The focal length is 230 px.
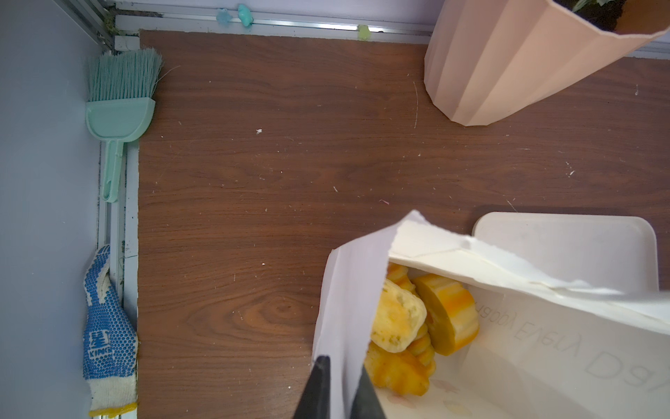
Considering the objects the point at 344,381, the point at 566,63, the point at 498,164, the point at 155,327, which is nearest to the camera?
the point at 344,381

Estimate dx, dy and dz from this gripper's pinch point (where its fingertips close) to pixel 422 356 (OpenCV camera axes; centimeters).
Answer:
(8.8, 7.6, 14.1)

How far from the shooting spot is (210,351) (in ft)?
1.01

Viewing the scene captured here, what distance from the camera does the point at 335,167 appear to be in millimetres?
352

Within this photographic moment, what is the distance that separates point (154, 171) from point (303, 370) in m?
0.33

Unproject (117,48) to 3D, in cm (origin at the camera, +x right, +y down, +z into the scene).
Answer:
(-32.5, -24.3, 35.1)

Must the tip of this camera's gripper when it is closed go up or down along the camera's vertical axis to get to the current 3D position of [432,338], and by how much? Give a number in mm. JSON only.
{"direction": "down", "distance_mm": 64}

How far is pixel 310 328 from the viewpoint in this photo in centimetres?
32.2

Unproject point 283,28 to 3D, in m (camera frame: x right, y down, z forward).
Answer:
(-0.082, -0.289, 0.373)

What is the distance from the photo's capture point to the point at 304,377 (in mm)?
315

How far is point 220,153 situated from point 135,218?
143mm

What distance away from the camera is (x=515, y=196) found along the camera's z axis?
370 mm

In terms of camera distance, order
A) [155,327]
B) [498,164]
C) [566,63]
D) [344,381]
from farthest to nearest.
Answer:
[498,164] → [155,327] → [566,63] → [344,381]

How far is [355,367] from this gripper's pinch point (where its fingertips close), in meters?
0.02

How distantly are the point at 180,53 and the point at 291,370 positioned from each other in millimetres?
458

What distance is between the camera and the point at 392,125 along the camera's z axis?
1.207ft

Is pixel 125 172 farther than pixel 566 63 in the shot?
Yes

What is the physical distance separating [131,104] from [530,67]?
485 millimetres

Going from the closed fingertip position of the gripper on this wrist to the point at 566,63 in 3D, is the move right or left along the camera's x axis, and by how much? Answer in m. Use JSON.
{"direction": "right", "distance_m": 0.212}

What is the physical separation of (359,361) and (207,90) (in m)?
0.41

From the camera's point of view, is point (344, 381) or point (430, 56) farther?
point (430, 56)

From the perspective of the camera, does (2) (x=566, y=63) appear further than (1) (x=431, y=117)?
No

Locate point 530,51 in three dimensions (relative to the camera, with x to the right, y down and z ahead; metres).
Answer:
(0.180, -0.147, 0.216)

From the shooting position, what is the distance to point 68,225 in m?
0.31

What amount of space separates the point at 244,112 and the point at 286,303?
268mm

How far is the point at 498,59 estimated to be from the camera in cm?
24.0

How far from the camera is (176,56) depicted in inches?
13.80
